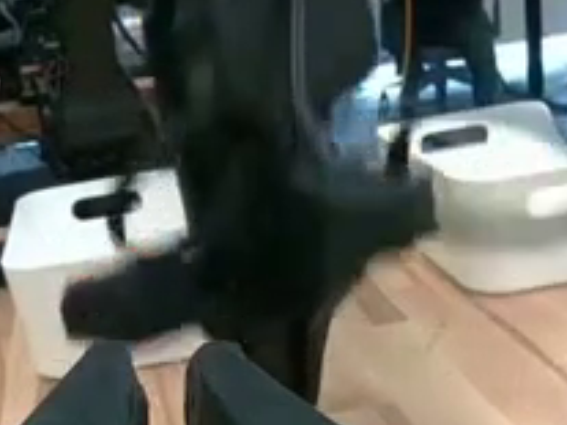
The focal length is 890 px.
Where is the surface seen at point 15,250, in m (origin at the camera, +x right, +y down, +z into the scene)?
(-0.176, 0.025, 0.568)

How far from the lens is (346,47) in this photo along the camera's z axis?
32.6 cm

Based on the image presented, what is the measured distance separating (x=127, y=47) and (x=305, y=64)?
0.41 m

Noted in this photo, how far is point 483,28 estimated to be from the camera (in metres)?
3.76

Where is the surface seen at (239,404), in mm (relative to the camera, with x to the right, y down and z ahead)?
(-4, 19, 87)

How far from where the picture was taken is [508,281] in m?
0.62

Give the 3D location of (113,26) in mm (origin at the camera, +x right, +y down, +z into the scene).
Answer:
(-130, -142, 676)

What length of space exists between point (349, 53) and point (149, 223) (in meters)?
0.45

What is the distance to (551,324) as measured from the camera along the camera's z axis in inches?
22.69

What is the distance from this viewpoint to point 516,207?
0.60 meters

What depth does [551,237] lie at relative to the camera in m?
0.62

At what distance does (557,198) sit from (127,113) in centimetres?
31.5

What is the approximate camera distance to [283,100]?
316mm

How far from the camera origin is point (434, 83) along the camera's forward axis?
3830mm

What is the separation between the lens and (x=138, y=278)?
1.204 feet
